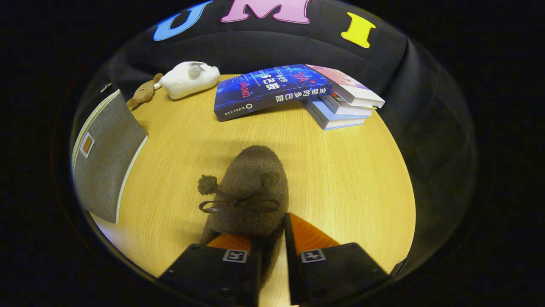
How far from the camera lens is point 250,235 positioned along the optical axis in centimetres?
10.1

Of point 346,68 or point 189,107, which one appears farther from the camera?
point 346,68

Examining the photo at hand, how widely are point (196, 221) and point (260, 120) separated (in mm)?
261

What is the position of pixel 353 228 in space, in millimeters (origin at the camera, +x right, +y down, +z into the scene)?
(125, 129, 175)

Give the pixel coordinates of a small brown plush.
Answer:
[144, 92]

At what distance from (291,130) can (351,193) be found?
0.18 meters

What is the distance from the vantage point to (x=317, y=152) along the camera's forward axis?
0.846 ft

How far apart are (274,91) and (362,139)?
24.5 centimetres

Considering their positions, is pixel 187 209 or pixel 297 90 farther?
pixel 297 90

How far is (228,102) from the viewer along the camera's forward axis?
10.27 inches

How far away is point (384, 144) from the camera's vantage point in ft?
0.98

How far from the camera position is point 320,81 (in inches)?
10.37

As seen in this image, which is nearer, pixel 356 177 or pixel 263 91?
pixel 356 177

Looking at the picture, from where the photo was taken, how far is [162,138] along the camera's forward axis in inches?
9.60

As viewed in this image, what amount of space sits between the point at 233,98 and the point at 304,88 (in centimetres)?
15.6

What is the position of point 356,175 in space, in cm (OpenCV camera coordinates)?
(15.5, 3.5, 23.6)

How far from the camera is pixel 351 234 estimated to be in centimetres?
16.9

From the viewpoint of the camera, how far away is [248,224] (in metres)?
0.11

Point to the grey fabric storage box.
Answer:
(106, 157)

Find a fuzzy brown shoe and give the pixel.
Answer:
[251, 187]

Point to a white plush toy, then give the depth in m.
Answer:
[189, 79], 0.273 m

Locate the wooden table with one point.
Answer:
(340, 170)

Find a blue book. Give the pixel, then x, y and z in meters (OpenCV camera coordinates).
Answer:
[268, 89], at (-0.017, -0.171, 0.265)
